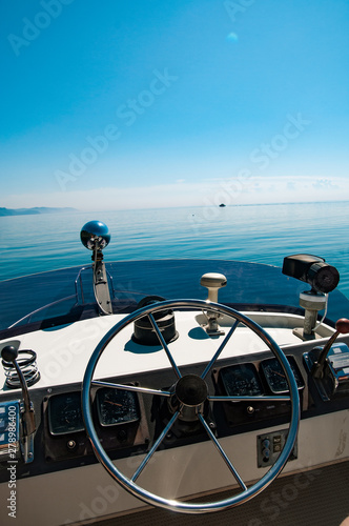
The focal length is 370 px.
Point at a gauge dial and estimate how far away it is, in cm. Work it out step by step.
Pixel: (117, 406)
Edges: (97, 402), (139, 411)
Apparent span = √((139 - 97)² + (411 - 402)²) = 43 px
True span ≈ 10.2 cm
Depth = focal length × true span / apparent span = 370 × 10.2 / 43 = 87.8 cm
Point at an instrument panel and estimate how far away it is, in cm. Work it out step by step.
Pixel: (106, 419)
Edges: (44, 429), (145, 416)
Apparent span = √((145 - 44)² + (429 - 416)²) = 102 px
True span ≈ 23.4 cm
Depth = focal length × true span / apparent span = 370 × 23.4 / 102 = 84.9 cm
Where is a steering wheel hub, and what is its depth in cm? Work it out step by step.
Pixel: (191, 390)
Edges: (177, 382), (205, 399)
Apparent span = √((205 - 177)² + (399 - 382)²) = 33 px
True span ≈ 5.9 cm
Depth = focal length × true span / apparent span = 370 × 5.9 / 33 = 66.2 cm
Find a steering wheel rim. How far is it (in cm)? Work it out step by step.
Pixel: (130, 481)
Edges: (135, 312), (244, 502)
Apparent span = √((244 - 135)² + (502 - 312)²) = 219 px
True span ≈ 36.8 cm
Depth = focal length × true span / apparent span = 370 × 36.8 / 219 = 62.2 cm
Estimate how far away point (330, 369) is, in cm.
97.2
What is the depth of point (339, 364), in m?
0.979
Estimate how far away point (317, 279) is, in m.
1.119
